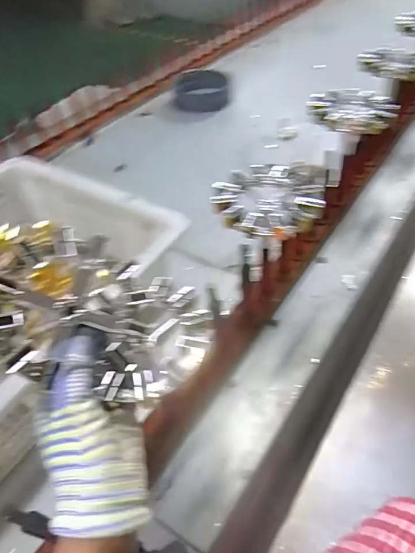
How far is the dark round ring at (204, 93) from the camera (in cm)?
109.2
